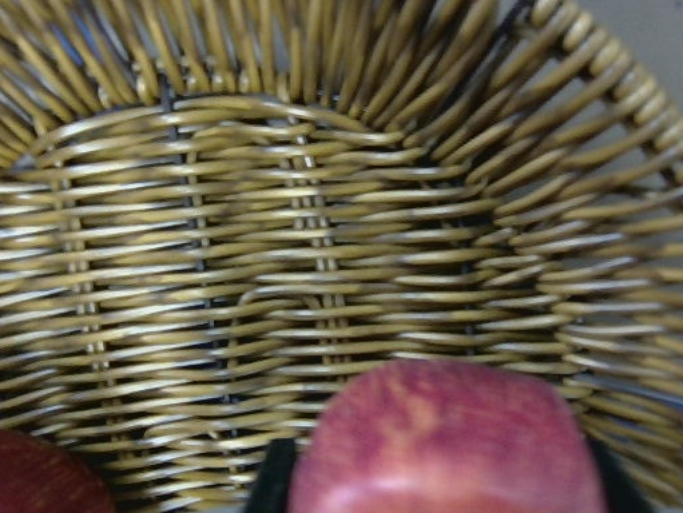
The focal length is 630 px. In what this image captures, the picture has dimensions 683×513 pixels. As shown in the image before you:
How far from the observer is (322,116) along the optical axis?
163 mm

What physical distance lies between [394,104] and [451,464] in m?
0.091

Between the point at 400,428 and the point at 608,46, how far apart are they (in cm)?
8.1

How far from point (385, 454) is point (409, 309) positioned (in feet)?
0.216

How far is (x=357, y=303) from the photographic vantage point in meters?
0.173

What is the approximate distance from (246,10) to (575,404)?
0.131 meters

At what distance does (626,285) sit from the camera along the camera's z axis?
0.144 meters

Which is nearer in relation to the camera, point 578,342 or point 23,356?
point 578,342

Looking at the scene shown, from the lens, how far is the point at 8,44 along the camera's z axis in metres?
0.150

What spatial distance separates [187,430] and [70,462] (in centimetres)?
3.1

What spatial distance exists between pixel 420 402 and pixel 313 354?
2.50 inches

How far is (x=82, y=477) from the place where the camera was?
167 millimetres

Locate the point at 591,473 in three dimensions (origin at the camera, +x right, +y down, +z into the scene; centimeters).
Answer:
(4.5, 3.9, 11.0)

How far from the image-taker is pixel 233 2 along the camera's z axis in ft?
0.478

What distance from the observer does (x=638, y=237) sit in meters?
0.137

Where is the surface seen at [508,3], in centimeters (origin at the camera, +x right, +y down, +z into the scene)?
(3.6, -5.5, 13.4)

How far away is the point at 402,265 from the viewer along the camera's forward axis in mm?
168

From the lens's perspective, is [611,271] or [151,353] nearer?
[611,271]

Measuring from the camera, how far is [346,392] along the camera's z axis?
131mm

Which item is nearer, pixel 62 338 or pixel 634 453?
pixel 634 453

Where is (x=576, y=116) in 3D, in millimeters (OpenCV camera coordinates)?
(52, -31, 136)
